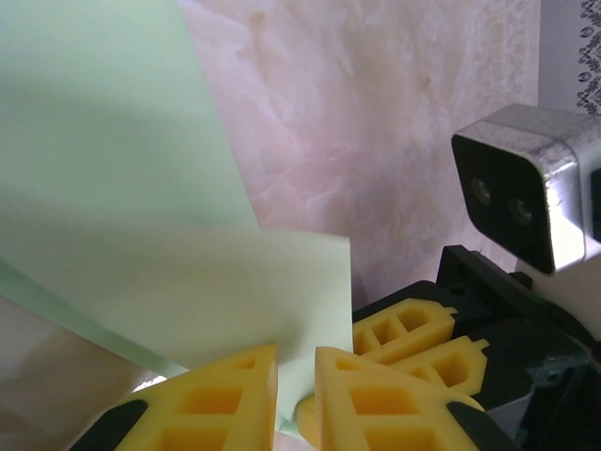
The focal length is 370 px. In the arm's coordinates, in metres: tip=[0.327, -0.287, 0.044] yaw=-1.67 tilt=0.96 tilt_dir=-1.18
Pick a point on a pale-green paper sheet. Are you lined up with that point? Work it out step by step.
Pale-green paper sheet: pixel (117, 166)
Where the gripper would land if it went straight down: (258, 349)
Offset right in the picture ~ -0.030 m
Offset up in the picture ~ 0.049 m
Picture right, in the arm's axes = (cos(yaw), sin(yaw)) = (cos(-1.67), sin(-1.67)) = (-0.099, -0.995)
Picture up, in the arm's axes = (-sin(yaw), cos(yaw)) = (0.995, -0.099)
Move = offset right * picture right + offset up * picture up = -0.030 * (-0.099, -0.995) + 0.049 * (0.995, -0.099) = (0.052, 0.025) m
New position = tip + move = (0.327, -0.287) + (0.052, 0.025) = (0.379, -0.262) m
Distance to move = sqrt(0.052**2 + 0.025**2) = 0.058 m
Lined up (within 0.02 m)? 0.058 >= 0.02, so no
